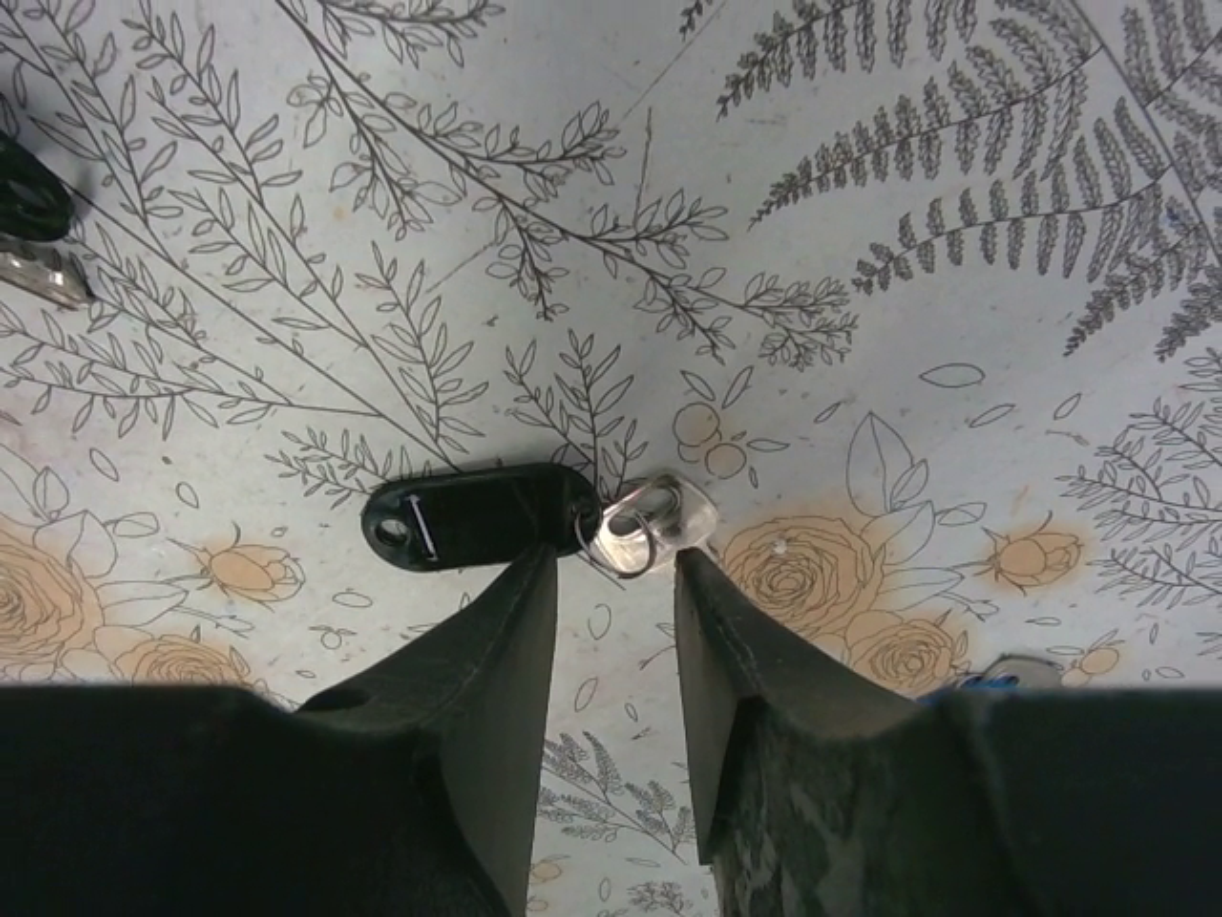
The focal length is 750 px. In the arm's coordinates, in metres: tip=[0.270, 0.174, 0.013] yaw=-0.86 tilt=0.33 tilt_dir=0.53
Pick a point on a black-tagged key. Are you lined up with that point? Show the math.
Black-tagged key: at (468, 516)
Going straight down, the gripper lands at: (612, 534)
Error right in the image ≈ -0.028 m
Error up in the image ≈ 0.009 m
Image right, in the arm's axes = (cos(yaw), sin(yaw)) = (cos(-0.86), sin(-0.86)) = (0.652, -0.758)
Image up, in the arm's axes = (-sin(yaw), cos(yaw)) = (0.758, 0.652)
Move = error right × image right + error up × image up = -0.028 × (0.652, -0.758) + 0.009 × (0.758, 0.652) = (-0.011, 0.027) m
Target = tip + move = (0.270, 0.174) + (-0.011, 0.027) = (0.259, 0.201) m
Length of the move = √((-0.011)² + 0.027²) = 0.029 m
Lined up (within 0.02 m)? 0.029 ≥ 0.02, so no
